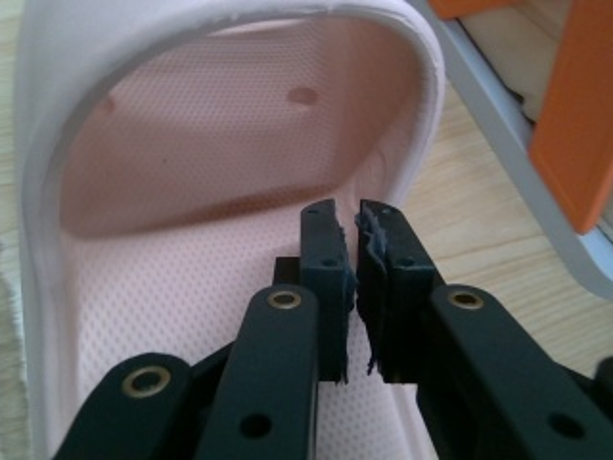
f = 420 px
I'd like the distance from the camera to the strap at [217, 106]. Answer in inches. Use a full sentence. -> The strap at [217, 106] sits 5 inches from the camera.
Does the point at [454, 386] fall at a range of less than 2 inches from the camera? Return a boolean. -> False
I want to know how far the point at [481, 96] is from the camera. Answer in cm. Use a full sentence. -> From the lens, the point at [481, 96] is about 18 centimeters away.
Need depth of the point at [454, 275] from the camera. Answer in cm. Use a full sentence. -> From the lens, the point at [454, 275] is about 15 centimeters away.
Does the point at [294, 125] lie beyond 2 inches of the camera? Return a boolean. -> True
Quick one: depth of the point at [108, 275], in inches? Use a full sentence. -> From the lens, the point at [108, 275] is about 4 inches away.
